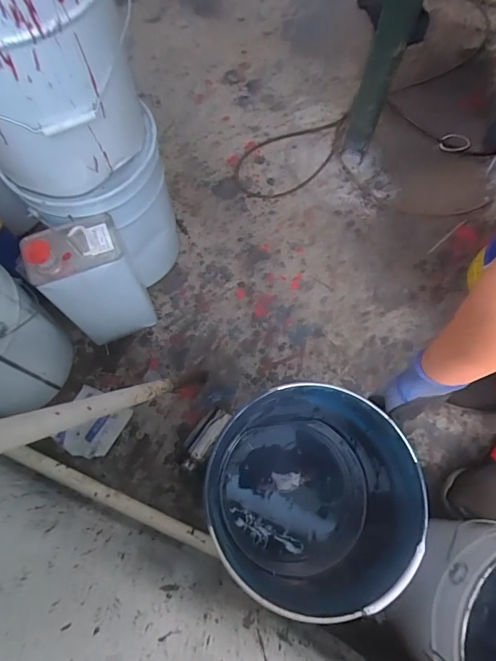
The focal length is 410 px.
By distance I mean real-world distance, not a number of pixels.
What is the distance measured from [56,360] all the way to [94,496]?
0.316m

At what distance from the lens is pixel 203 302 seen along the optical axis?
1.038 metres

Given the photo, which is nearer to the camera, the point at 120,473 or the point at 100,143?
the point at 100,143

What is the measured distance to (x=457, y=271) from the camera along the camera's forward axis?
106.7 cm

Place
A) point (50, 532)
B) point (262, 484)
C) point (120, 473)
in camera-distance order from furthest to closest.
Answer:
1. point (120, 473)
2. point (262, 484)
3. point (50, 532)

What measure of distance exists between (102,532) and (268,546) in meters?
0.284

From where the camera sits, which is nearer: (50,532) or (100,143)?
(50,532)

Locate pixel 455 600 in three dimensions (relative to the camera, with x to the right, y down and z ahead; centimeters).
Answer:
(26.6, 34.7, 52.9)

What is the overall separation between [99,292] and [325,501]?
1.880ft

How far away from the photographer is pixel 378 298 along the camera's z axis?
1040 millimetres

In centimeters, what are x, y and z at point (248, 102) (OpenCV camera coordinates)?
(0.3, -69.9, 126.4)

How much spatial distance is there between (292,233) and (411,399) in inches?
25.83

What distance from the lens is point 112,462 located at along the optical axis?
0.894 m

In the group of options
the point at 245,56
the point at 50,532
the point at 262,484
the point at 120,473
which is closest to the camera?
the point at 50,532

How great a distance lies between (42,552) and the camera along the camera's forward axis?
0.507 metres

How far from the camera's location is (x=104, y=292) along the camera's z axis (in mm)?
793

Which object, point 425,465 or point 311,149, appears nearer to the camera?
point 425,465

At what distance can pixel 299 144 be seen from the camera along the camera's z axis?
3.934 ft

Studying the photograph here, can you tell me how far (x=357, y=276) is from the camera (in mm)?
1069

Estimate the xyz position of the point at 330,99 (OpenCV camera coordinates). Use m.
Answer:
(0.257, -0.724, 1.291)

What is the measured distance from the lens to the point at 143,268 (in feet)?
3.098

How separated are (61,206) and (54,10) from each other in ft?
1.027

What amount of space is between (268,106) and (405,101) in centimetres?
41.9
